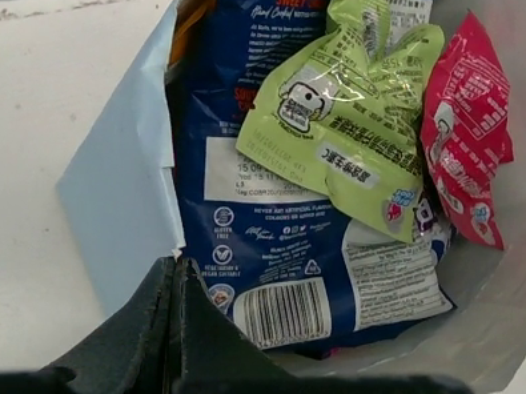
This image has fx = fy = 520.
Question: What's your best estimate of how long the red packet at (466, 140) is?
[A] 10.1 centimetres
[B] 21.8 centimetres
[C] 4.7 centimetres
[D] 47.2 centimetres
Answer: [A]

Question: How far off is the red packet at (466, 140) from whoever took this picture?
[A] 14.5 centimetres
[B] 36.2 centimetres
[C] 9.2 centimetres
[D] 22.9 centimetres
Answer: [D]

